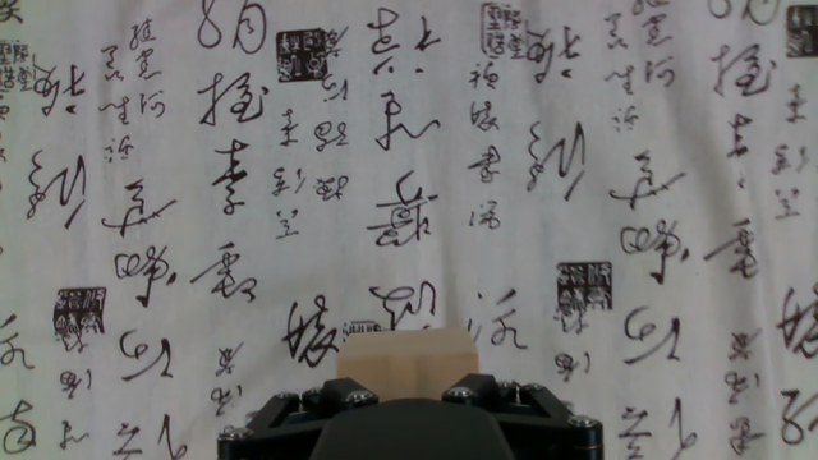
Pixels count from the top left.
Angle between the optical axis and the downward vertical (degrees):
3
